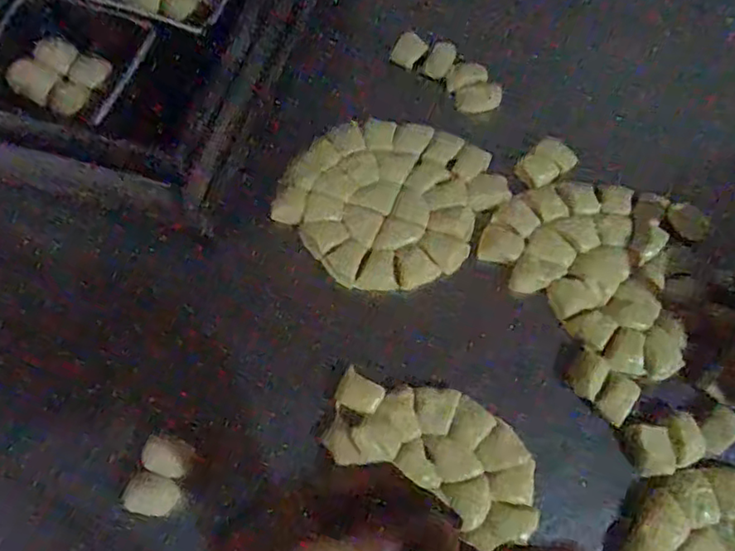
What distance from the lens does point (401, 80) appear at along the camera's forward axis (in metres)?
0.63

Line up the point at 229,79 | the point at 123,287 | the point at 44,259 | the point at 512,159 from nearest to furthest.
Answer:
the point at 44,259, the point at 123,287, the point at 229,79, the point at 512,159

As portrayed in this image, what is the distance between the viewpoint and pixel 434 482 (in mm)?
495

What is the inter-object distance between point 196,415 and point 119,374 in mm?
72

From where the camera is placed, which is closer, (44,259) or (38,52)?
(44,259)

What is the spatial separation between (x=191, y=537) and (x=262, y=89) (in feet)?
1.29

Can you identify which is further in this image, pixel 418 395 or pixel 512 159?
pixel 512 159

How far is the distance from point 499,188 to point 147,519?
42.7 centimetres

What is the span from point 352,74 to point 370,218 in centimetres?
15.5

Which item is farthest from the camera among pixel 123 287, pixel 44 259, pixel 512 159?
pixel 512 159

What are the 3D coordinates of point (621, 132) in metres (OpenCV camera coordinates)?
(0.251, -0.140, 0.600)

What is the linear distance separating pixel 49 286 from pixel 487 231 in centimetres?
37.5

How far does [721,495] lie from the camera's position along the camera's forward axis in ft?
1.62

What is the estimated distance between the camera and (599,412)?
1.718 ft

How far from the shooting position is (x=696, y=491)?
0.50m

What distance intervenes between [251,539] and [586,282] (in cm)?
36.7

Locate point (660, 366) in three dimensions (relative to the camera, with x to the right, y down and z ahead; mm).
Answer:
(258, 80, 536)

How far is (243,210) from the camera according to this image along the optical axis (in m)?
0.55

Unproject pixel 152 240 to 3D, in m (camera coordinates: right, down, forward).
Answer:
(-0.178, -0.029, 0.503)

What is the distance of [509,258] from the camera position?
0.57 m

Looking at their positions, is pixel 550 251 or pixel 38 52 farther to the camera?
pixel 550 251

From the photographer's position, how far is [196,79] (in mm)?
524

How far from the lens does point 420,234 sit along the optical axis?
0.57m
